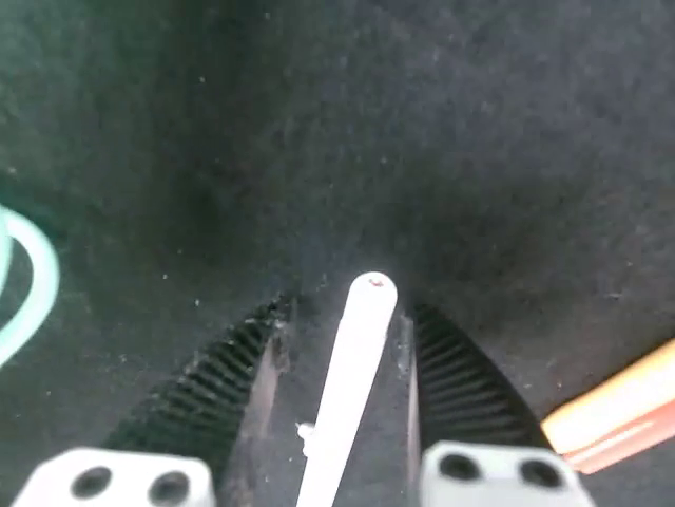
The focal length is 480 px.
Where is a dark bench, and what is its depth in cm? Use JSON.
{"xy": [423, 127], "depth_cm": 9.6}
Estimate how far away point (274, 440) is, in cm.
16.7
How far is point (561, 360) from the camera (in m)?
0.129
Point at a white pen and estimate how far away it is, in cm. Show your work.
Position in the image: (353, 364)
Opposite edges: (324, 384), (367, 399)
Size in pixels = sqrt((367 - 324)^2 + (399 - 384)^2) = 46 px
Actual size ≈ 1.4 cm
Depth = focal length * actual size / size in pixels = 480 * 1.4 / 46 = 14.6 cm
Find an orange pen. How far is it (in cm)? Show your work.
Position in the image: (617, 412)
Opposite edges: (606, 381), (647, 448)
Size in pixels = sqrt((647 - 606)^2 + (448 - 381)^2) = 79 px
Actual size ≈ 2.3 cm
Depth = focal length * actual size / size in pixels = 480 * 2.3 / 79 = 14.0 cm
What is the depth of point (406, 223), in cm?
10.9
